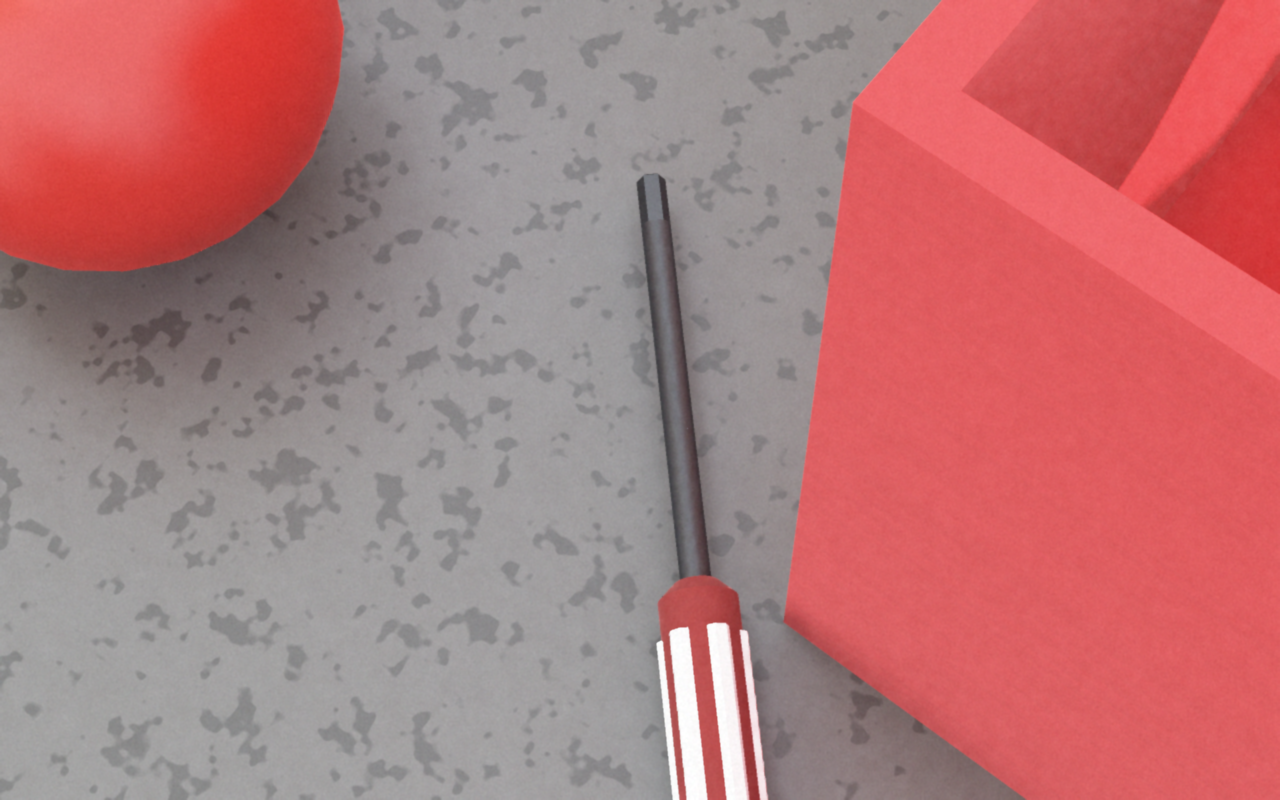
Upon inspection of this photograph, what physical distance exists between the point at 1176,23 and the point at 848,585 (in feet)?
0.332

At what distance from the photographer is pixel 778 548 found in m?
0.423

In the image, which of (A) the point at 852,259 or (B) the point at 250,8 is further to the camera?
(B) the point at 250,8

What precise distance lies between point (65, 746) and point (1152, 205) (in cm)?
21.2

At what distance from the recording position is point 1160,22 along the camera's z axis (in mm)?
334

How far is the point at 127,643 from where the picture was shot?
416 mm

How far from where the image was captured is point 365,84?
46.4cm

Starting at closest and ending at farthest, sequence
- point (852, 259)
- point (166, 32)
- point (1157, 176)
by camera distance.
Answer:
point (852, 259) < point (166, 32) < point (1157, 176)

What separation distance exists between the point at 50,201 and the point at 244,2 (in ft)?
0.151

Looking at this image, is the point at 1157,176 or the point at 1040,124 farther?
the point at 1157,176

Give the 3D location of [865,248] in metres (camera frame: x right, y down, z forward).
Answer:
(0.027, -0.018, 0.287)

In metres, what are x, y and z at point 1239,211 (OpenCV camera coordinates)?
(0.112, -0.035, 0.447)

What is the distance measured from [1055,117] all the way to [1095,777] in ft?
0.375

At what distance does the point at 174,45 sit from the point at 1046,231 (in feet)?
0.594

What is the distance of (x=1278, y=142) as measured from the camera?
45.3 centimetres

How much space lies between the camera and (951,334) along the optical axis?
29.0 centimetres

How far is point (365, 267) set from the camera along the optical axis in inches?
17.60

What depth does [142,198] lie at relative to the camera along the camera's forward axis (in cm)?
39.8

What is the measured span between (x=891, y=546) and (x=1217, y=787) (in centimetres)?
5.8

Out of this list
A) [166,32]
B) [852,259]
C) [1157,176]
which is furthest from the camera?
[1157,176]

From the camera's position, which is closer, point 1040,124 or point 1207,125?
point 1040,124

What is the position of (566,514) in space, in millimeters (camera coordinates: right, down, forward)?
(-13, 20, 426)

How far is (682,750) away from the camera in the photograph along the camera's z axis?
0.395 meters
